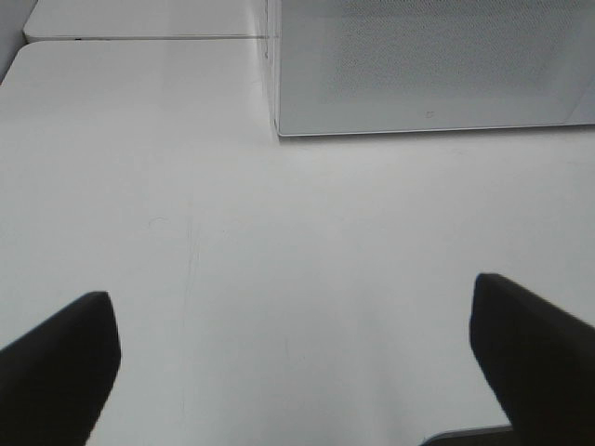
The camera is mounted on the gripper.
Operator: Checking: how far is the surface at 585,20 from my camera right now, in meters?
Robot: Approx. 0.448m
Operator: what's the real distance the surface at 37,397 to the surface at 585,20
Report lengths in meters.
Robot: Approx. 0.533m
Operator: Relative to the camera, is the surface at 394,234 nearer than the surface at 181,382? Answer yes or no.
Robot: No
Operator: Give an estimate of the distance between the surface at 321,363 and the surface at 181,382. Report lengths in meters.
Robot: Approx. 0.108m
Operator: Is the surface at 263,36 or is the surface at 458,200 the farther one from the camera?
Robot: The surface at 263,36
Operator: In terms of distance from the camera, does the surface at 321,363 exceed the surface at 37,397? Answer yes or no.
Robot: Yes
